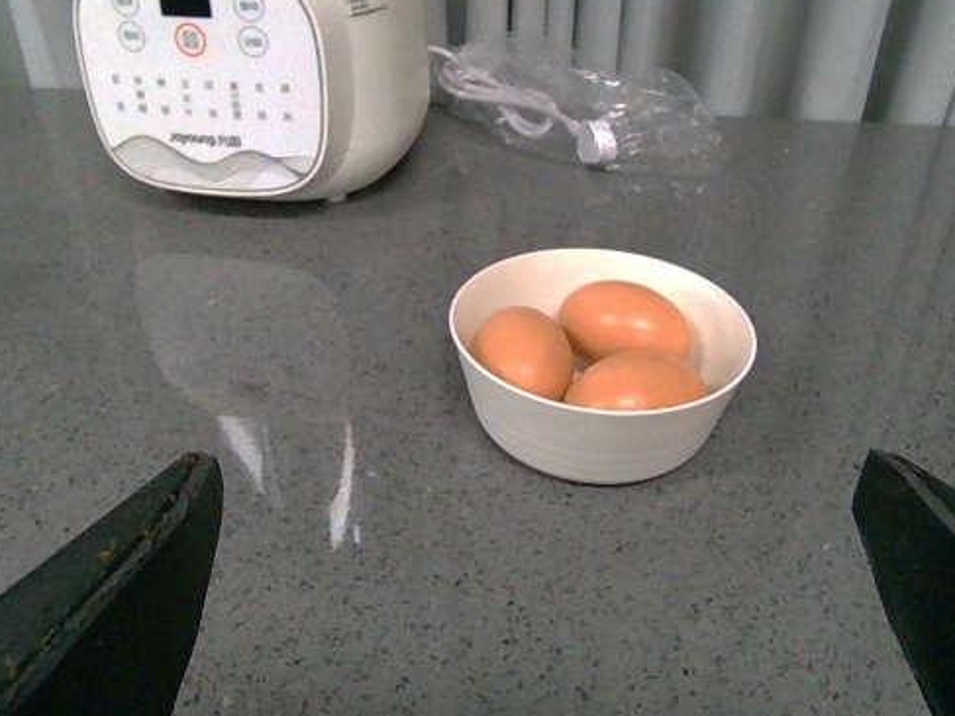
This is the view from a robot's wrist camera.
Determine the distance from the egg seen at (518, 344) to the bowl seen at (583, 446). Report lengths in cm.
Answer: That's roughly 4.9 cm.
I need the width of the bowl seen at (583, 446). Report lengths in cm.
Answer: About 10.7 cm.
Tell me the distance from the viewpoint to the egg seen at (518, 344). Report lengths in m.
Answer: Maybe 0.303 m.
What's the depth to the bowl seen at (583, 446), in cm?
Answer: Somewhere near 27.4 cm.
